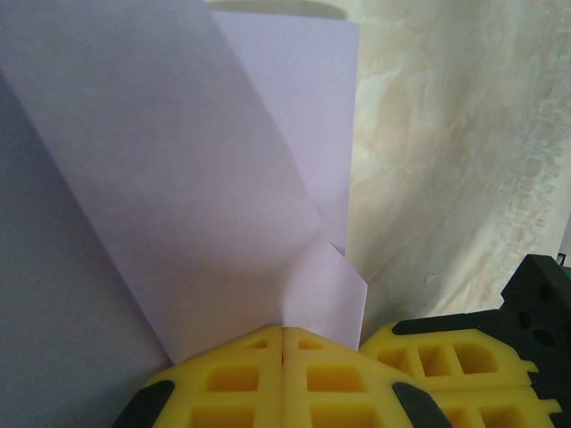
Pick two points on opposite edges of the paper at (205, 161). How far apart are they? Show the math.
True size ≈ 3.9 cm
Endpoints: (95, 227), (272, 123)
Apparent size = √((272 − 95)² + (227 − 123)²) = 205 px
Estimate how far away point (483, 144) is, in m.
0.166
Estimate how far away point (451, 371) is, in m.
0.107
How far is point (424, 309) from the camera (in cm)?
17.0
